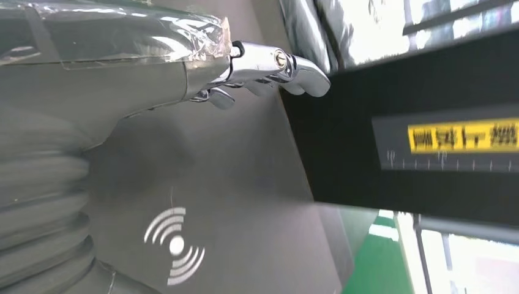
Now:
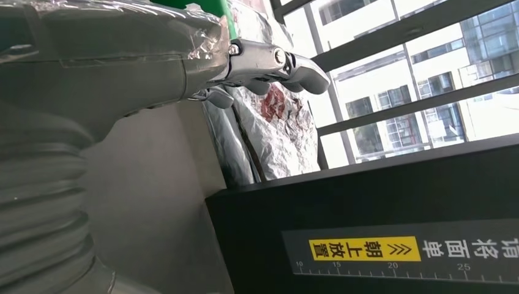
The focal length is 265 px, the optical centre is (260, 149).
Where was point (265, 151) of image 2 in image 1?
[346, 33]
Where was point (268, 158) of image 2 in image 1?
[349, 41]
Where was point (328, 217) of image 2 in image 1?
[441, 97]
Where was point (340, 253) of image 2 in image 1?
[450, 140]
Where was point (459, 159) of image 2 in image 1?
out of view
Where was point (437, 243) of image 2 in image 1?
out of view
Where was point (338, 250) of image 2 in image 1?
[448, 137]
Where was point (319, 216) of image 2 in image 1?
[428, 97]
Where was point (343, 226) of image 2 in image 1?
[461, 107]
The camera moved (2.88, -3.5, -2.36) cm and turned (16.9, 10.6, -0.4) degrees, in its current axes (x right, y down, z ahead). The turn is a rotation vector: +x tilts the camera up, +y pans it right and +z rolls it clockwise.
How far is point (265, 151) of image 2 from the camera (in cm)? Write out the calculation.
Match in image 1: (346, 33)
Lens distortion: small
Without the rotation = (346, 33) rotated by (-16.9, -10.6, 0.4) degrees = (290, 121)
Parallax in y = 121 - 151 = -30 px
Pixels from centre = 121 - 149 = -28 px
Depth = (focal length * move down - pixels from centre * move ahead) / parallax = (265 * (-3.5) - (-28) * (-2.36)) / (-30) = (-927.5 - 66.08) / (-30) = -993.58 / (-30) = 33.1 cm
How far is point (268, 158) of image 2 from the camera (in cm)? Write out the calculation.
Match in image 1: (349, 41)
Lens distortion: small
Without the rotation = (349, 41) rotated by (-16.9, -10.6, 0.4) degrees = (293, 128)
Parallax in y = 128 - 158 = -30 px
Pixels from centre = 128 - 149 = -21 px
Depth = (focal length * move down - pixels from centre * move ahead) / parallax = (265 * (-3.5) - (-21) * (-2.36)) / (-30) = (-927.5 - 49.56) / (-30) = -977.06 / (-30) = 32.6 cm
